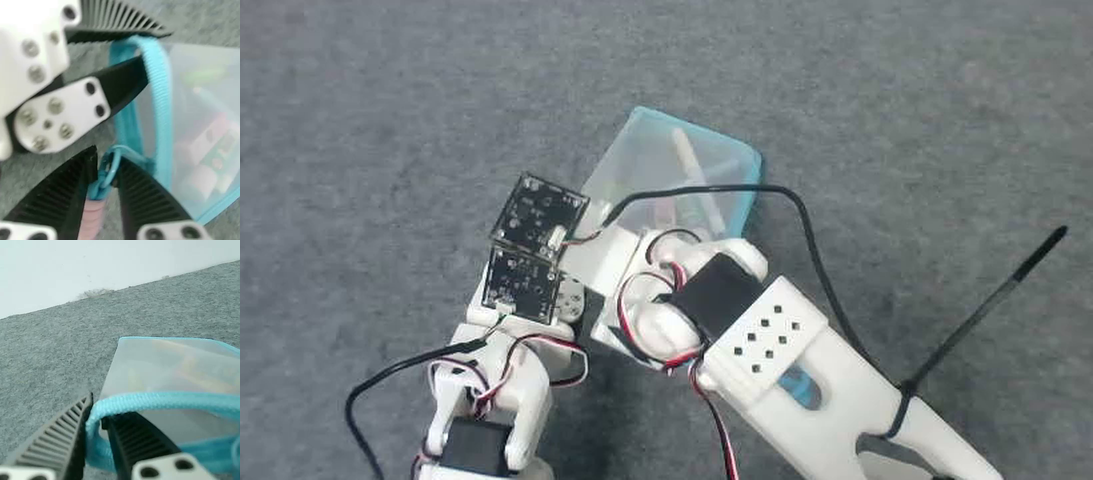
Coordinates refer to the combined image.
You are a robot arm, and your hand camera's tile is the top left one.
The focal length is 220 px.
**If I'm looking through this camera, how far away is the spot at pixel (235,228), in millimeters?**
255

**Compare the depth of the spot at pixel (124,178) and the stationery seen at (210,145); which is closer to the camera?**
spot at pixel (124,178)

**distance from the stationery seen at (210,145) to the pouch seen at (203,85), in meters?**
0.066

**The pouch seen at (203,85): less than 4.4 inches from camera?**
No.

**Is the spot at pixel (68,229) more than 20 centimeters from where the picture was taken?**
No.

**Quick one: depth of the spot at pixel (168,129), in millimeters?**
136

